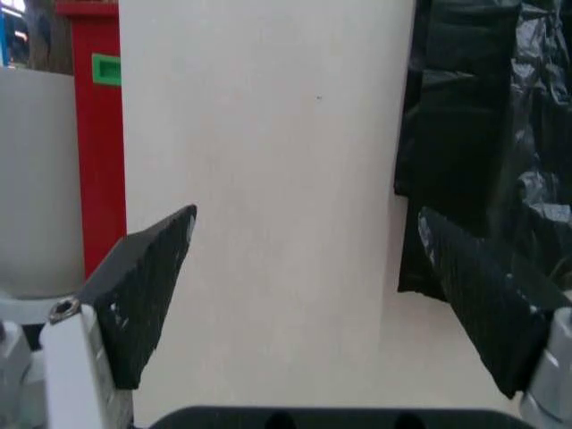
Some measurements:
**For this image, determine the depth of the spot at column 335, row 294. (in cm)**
45.3 cm.

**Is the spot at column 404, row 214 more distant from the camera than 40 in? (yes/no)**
no

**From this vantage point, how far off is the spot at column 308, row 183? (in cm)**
Around 42.1 cm.

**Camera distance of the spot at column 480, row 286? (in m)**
Approximately 0.090 m.

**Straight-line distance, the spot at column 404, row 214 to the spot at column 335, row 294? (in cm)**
13.7 cm

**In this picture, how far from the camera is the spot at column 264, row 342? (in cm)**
That's 47.2 cm.

